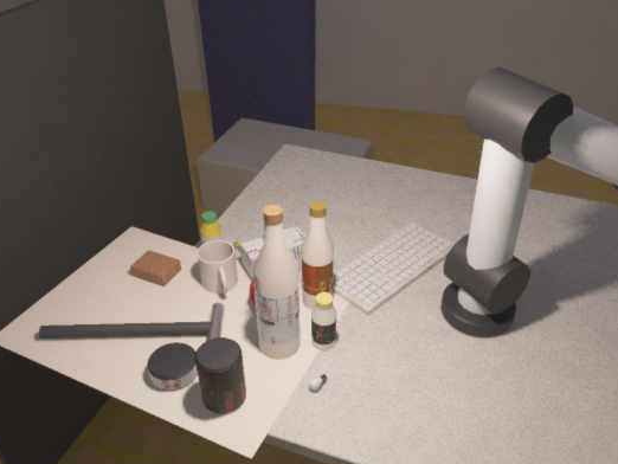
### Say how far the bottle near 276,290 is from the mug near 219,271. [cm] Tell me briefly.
~23.0 centimetres

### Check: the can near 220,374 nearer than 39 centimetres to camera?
no

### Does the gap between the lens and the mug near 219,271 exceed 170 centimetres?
no

